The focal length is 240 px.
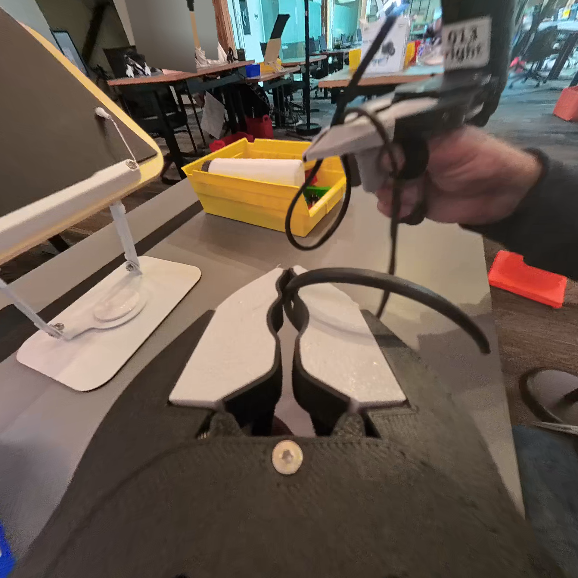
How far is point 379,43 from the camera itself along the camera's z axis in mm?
154

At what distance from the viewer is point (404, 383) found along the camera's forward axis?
0.221 ft

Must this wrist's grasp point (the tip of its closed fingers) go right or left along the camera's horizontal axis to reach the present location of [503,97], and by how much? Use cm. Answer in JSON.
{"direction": "right", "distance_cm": 343.6}

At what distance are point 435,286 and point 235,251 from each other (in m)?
0.331

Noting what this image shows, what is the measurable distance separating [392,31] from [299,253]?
174.0 cm

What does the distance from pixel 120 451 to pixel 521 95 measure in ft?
20.817

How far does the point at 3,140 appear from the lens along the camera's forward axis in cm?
23.4

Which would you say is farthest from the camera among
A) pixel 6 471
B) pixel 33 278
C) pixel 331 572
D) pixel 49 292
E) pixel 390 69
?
pixel 390 69

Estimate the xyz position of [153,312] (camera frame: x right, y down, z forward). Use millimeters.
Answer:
(-199, 34, 356)

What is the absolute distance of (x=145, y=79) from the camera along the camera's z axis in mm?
1857

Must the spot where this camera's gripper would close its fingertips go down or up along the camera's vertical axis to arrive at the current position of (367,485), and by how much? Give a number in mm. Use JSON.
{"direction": "down", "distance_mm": 47}

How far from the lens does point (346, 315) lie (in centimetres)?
9.1

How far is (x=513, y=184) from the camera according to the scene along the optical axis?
0.709 ft

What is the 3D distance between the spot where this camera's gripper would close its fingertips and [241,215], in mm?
402

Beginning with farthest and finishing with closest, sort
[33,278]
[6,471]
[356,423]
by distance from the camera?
[33,278] → [6,471] → [356,423]

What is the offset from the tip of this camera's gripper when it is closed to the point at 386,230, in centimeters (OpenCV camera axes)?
(18.2, -9.9, 31.1)

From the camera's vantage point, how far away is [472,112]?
0.185 m

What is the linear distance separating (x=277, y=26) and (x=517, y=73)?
4.872 m

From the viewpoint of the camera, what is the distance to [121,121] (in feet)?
1.057

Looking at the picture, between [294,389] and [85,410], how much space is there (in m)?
0.312

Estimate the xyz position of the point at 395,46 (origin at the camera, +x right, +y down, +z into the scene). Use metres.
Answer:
(0.603, -1.377, 1.379)

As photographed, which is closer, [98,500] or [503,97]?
[98,500]

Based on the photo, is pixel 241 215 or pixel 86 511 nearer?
pixel 86 511

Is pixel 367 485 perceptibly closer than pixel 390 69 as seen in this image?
Yes

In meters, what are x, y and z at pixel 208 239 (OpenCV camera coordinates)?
(-0.161, -0.099, 0.486)

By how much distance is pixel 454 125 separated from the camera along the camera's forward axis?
0.178m

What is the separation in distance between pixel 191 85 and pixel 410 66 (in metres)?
1.618
